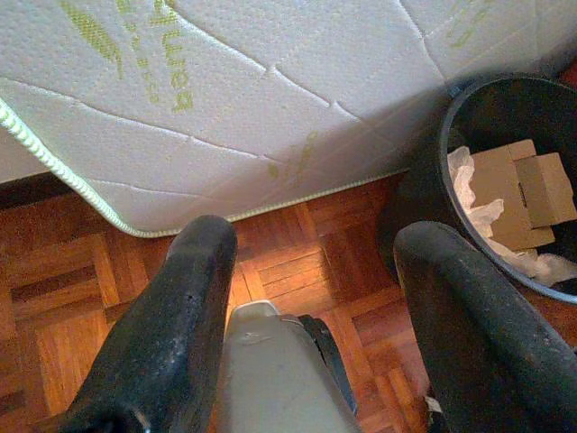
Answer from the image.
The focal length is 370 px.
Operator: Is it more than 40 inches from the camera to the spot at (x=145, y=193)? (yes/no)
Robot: No.
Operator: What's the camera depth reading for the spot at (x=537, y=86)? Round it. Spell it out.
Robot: Nineteen inches.
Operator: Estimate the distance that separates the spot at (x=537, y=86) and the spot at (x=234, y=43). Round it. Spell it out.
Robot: Sixteen inches.
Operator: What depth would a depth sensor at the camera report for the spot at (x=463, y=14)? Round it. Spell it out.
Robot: Thirteen inches.
